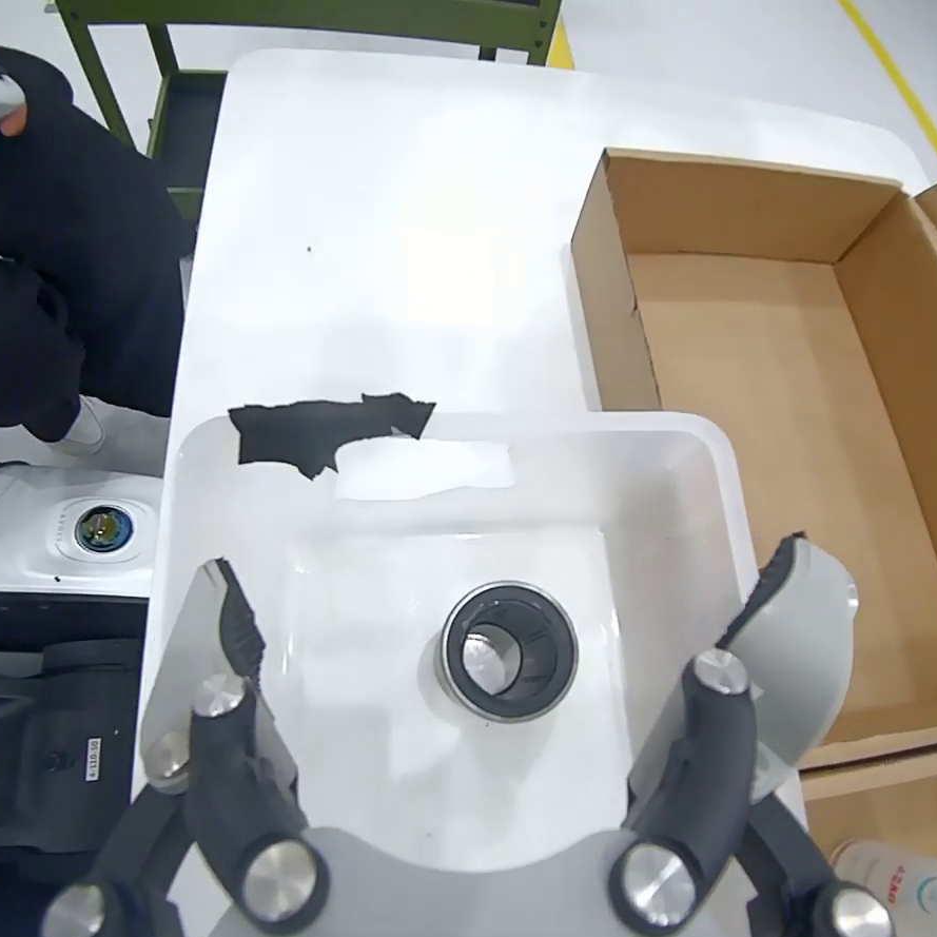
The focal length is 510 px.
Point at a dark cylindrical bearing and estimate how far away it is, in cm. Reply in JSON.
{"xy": [506, 655], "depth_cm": 24.6}
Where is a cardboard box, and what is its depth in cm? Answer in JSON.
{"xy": [895, 369], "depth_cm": 31.5}
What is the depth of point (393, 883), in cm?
5.7
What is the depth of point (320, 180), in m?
0.33
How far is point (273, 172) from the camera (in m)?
0.32
